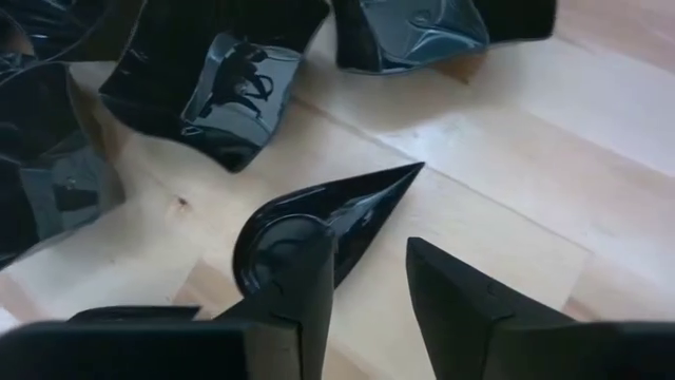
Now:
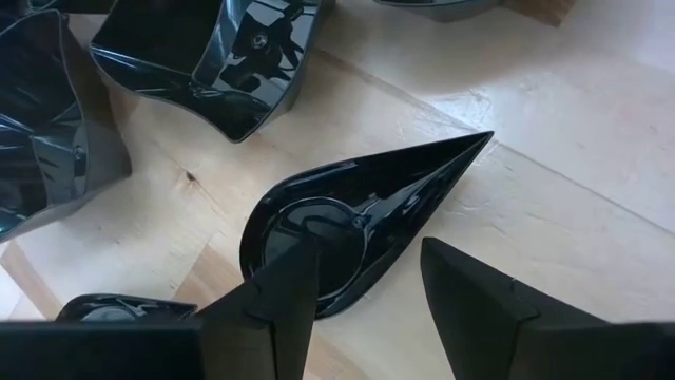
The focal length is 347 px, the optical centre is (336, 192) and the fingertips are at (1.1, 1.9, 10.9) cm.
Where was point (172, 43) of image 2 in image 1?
[166, 89]
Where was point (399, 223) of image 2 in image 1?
[359, 232]
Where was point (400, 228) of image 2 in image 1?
[362, 235]
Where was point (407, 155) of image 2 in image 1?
[364, 180]
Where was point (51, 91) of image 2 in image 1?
[45, 128]
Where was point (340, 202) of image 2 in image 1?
[315, 217]
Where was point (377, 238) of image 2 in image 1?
[345, 244]
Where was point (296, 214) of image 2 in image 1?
[280, 228]
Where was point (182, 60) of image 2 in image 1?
[174, 103]
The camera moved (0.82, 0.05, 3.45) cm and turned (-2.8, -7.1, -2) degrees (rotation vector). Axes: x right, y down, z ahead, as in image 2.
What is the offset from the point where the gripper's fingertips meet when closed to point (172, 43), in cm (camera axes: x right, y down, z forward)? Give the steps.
Match in image 1: (166, 89)
Lens distortion: small
Corrected for the turn = (166, 89) rotated by (2.8, 7.1, 2) degrees = (218, 71)
Disparity in x = 218 - 172 = 46 px
Pixels from centre = 218 - 336 = -118 px
Depth = (focal length * move right - pixels from centre * move ahead) / disparity = (347 * 0.82 - (-118) * 3.45) / 46 = (284.54 - (-407.1)) / 46 = 691.64 / 46 = 15.0 cm
Right of the camera = (x - centre x) * depth / focal length = (172 - 336) * 15.0 / 347 = -7.1 cm
Down from the camera = (y - centre y) * depth / focal length = (43 - 192) * 15.0 / 347 = -6.4 cm
Offset = (right, down, depth) - fingertips = (-7.1, -6.4, 15.0) - (1.1, 1.9, 10.9) = (-8.2, -8.3, 4.1) cm
Would the fingertips close on that exact spot? no
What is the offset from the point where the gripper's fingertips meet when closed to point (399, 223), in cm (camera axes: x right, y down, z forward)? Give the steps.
Match in image 1: (359, 232)
Lens distortion: small
Corrected for the turn = (359, 232) rotated by (2.8, 7.1, 2) degrees = (401, 217)
Disparity in y = 217 - 223 = -6 px, too small to triangulate
Depth ≈ 11.5 cm
Right of the camera = (x - centre x) * depth / focal length = (399 - 336) * 11.5 / 347 = 2.1 cm
Down from the camera = (y - centre y) * depth / focal length = (223 - 192) * 11.5 / 347 = 1.0 cm
Offset = (right, down, depth) - fingertips = (2.1, 1.0, 11.5) - (1.1, 1.9, 10.9) = (1.0, -0.9, 0.6) cm
Would the fingertips close on that exact spot? maybe
